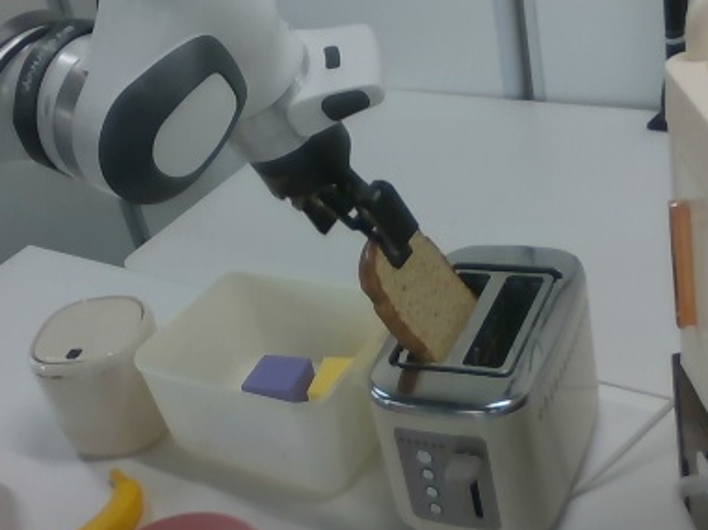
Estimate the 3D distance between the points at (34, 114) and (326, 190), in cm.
24.1
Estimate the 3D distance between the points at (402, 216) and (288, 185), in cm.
9.2
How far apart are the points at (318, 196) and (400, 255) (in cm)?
8.8
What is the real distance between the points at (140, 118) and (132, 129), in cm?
0.8
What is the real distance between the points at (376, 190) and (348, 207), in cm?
3.8
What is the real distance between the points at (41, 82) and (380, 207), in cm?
26.4
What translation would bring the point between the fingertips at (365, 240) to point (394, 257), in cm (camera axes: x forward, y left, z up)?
-3.9, -2.2, -1.6
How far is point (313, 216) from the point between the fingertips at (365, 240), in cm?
4.9
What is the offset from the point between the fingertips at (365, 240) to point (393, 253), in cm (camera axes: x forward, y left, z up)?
-4.4, -2.0, -1.3
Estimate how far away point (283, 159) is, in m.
0.809
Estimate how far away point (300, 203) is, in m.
0.914
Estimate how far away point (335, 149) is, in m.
0.826
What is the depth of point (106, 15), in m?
0.681
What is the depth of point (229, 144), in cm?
79.7
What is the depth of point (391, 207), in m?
0.847
